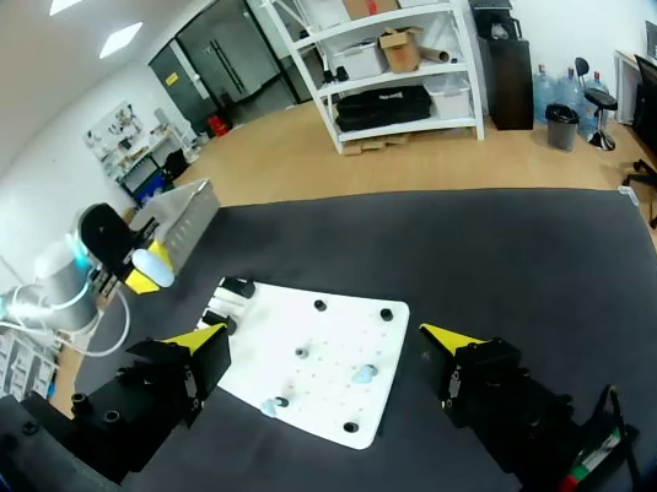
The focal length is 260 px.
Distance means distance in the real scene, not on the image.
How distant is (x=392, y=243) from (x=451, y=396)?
10.62 inches

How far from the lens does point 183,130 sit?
13.139ft

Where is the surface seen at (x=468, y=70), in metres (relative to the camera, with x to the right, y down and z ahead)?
(0.885, -1.109, 1.191)

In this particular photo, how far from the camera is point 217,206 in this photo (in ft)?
1.958

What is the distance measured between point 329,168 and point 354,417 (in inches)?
75.66

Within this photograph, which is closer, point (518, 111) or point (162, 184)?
point (518, 111)

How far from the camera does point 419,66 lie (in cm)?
129.9

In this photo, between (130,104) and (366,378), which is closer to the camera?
(366,378)

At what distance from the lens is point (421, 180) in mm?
1482

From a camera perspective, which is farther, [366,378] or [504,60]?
[504,60]

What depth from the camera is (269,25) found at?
2.538 m

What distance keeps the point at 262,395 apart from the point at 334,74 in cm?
225.0

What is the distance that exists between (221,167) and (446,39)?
2891 millimetres

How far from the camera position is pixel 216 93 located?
3.619 meters

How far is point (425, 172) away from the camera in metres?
1.510

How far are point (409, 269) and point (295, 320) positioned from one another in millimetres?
150

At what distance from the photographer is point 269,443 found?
8.54 inches

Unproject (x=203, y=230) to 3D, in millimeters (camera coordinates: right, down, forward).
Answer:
(-291, -36, 555)

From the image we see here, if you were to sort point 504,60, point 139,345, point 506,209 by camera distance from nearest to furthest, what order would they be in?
point 139,345, point 506,209, point 504,60

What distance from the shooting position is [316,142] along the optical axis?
2.377m

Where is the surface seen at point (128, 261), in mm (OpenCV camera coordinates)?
(-272, 24, 277)

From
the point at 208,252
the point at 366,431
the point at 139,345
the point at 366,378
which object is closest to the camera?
the point at 139,345

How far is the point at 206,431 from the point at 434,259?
362 millimetres
